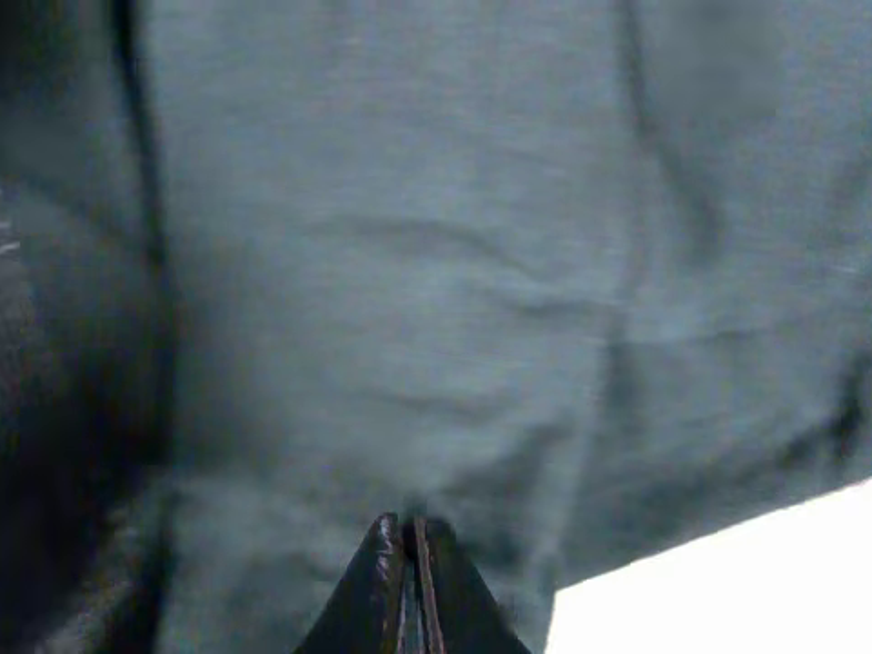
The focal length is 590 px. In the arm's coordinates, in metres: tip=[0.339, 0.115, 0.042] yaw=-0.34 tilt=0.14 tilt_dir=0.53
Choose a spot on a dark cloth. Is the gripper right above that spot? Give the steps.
Dark cloth: pixel (585, 242)
Where the gripper would land: (408, 447)
Error right in the picture ≈ 0.037 m
Error up in the picture ≈ 0.041 m
Picture right, in the arm's axes = (cos(yaw), sin(yaw)) = (cos(-0.34), sin(-0.34)) = (0.943, -0.333)
Picture up, in the arm's axes = (-sin(yaw), cos(yaw)) = (0.333, 0.943)
Move = error right × picture right + error up × picture up = 0.037 × (0.943, -0.333) + 0.041 × (0.333, 0.943) = (0.049, 0.026) m
New position = tip + move = (0.339, 0.115) + (0.049, 0.026) = (0.388, 0.141) m
Distance to move = √(0.049² + 0.026²) = 0.055 m
Lined up (within 0.02 m)? 0.055 ≥ 0.02, so no
